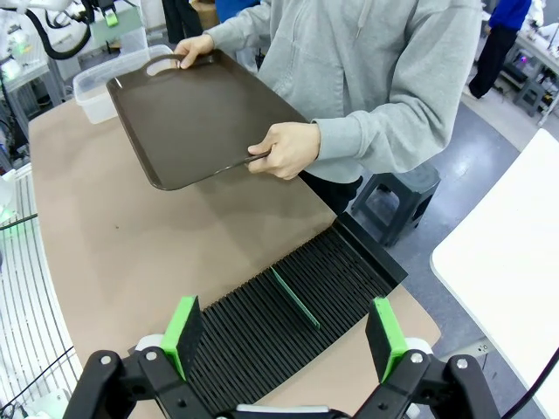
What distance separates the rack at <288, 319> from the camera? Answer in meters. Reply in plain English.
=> The depth of the rack at <288, 319> is 0.511 m.
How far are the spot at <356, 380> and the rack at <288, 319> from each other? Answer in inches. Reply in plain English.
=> The Euclidean distance from the spot at <356, 380> to the rack at <288, 319> measures 6.2 in.
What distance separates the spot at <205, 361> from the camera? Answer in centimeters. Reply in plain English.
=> The depth of the spot at <205, 361> is 45.8 cm.
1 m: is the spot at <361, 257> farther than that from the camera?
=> No.
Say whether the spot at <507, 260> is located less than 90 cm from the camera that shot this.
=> Yes.
